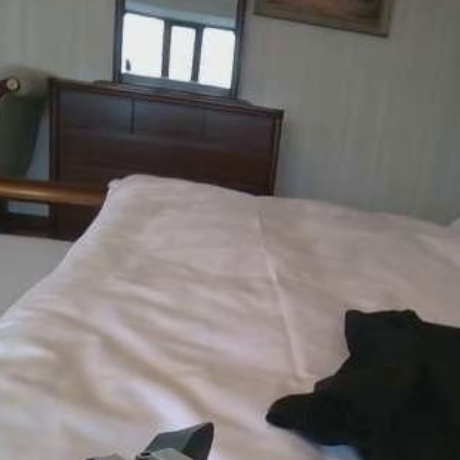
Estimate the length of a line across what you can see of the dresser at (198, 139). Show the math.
True span: about 112.8 cm
Edge pixels: (50, 130), (278, 145)
Apparent span = sqrt((278 - 50)^2 + (145 - 130)^2) = 228 px
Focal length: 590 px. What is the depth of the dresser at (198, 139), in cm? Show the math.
Distance = focal length * true span / apparent span = 590 * 112.8 / 228 = 291.9 cm
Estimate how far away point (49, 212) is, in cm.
305.5
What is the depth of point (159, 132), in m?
2.950
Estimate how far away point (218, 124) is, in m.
2.993
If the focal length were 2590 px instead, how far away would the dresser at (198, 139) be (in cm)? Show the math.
Distance = focal length * true span / apparent span = 2590 * 112.8 / 228 = 1281.4 cm
